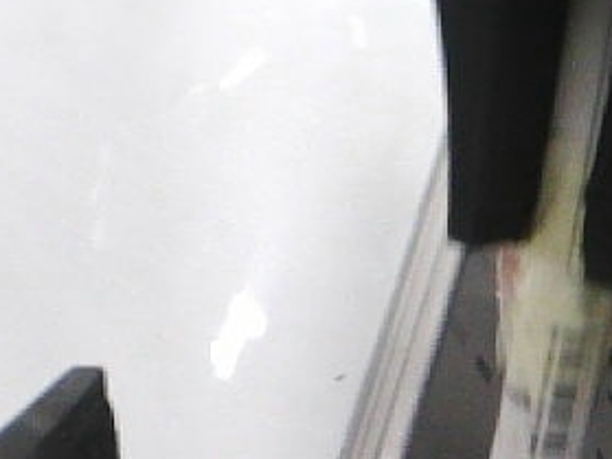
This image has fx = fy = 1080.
nearer item, the point at (x=573, y=310) vs the point at (x=376, y=77): The point at (x=573, y=310)
the point at (x=494, y=40) depth value: 0.15 meters
the point at (x=463, y=23) depth: 0.15 meters
distance from camera to the point at (x=123, y=47): 0.34 meters
the point at (x=202, y=102) → the point at (x=123, y=47) length: 0.03 meters
the point at (x=202, y=102) camera range: 0.34 meters
